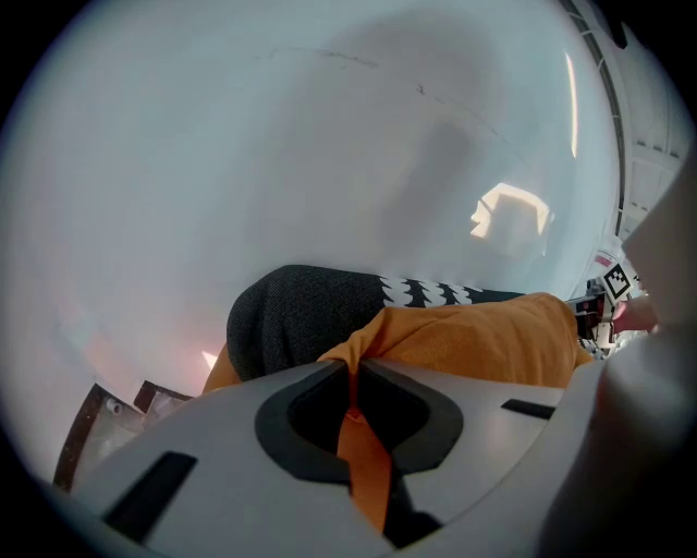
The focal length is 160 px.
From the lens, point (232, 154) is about 13.0 cm away.
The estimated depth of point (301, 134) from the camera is 13.9 cm.
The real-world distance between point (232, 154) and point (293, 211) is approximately 9.7 cm.
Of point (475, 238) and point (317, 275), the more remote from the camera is point (475, 238).
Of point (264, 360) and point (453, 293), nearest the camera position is point (264, 360).
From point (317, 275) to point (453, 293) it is 22.3 cm.
